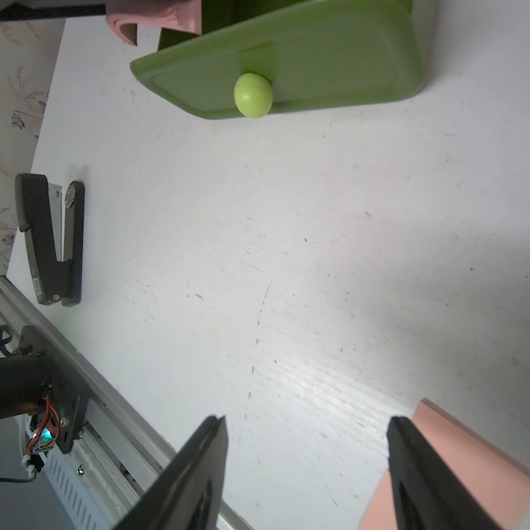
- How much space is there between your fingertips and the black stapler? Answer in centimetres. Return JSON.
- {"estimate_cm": 38.4}
